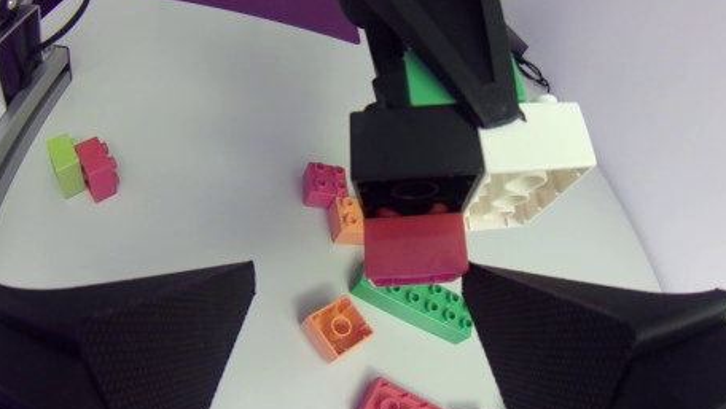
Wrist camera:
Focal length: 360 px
Operator: Judging from the image, how far is the spot at x=624, y=11 from the table at x=187, y=85?
Robot: 86.9 centimetres
Operator: Depth to the black brick at x=416, y=163, please.
Robot: 8.4 centimetres
Operator: the depth at the spot at x=266, y=191?
Robot: 27.7 centimetres
Operator: What's the z-distance of the orange brick at x=338, y=327 from the camera?
Robot: 22.0 centimetres
Operator: What depth would a depth sensor at the camera report for the spot at x=81, y=164?
Robot: 18.6 centimetres
